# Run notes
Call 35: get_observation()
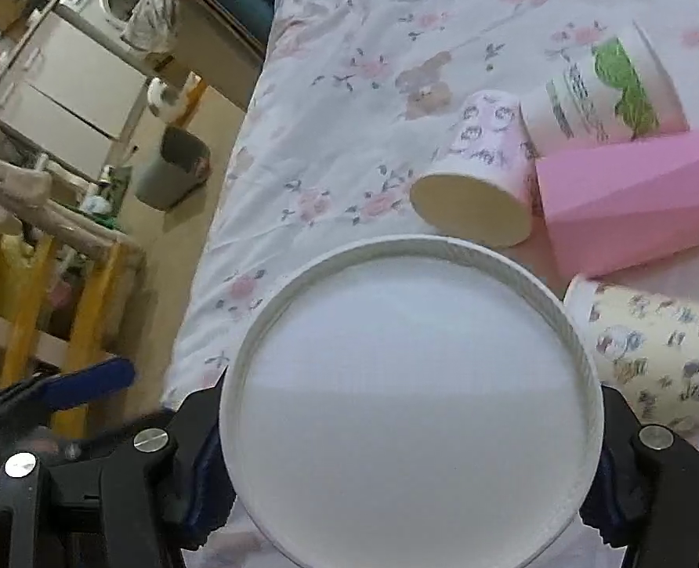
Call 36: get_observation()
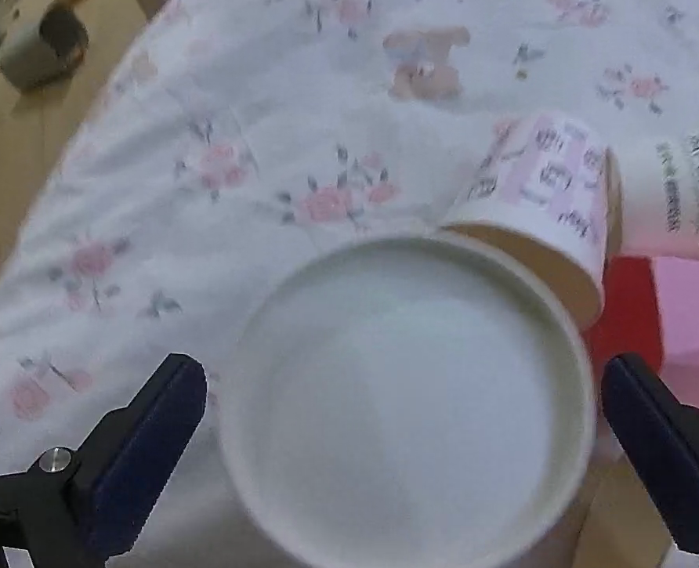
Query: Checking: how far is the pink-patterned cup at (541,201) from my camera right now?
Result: 5.8 inches.
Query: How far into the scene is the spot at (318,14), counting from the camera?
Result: 11.1 inches.
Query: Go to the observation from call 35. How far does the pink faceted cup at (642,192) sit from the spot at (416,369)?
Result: 6.1 inches.
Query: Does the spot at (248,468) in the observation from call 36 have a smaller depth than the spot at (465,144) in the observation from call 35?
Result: Yep.
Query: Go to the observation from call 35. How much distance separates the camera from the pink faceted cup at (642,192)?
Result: 7.0 inches.
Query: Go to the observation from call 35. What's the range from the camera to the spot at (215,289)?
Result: 15.5 inches.
